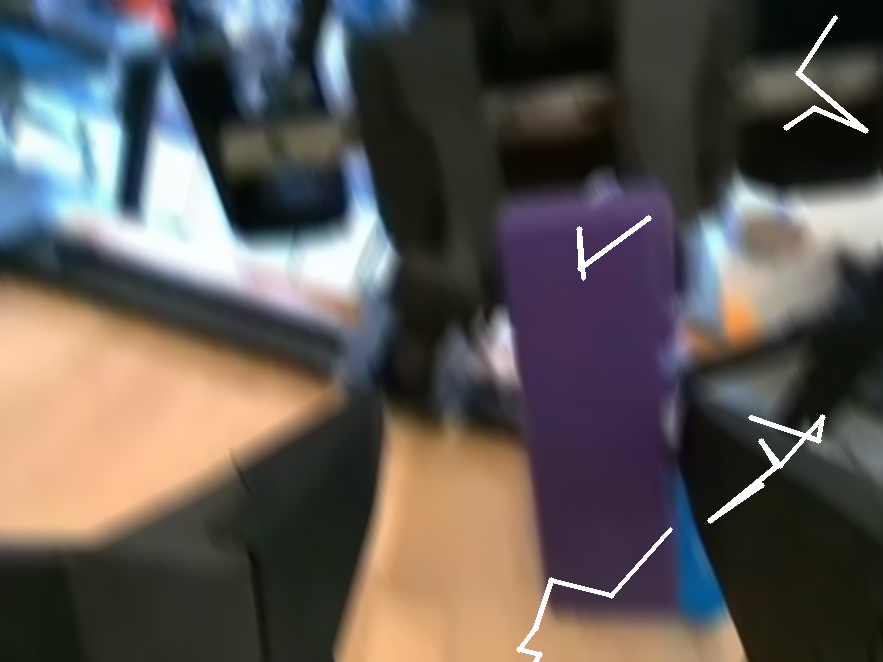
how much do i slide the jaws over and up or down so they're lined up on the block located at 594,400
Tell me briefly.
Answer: 0.9 centimeters right and 0.5 centimeters up.
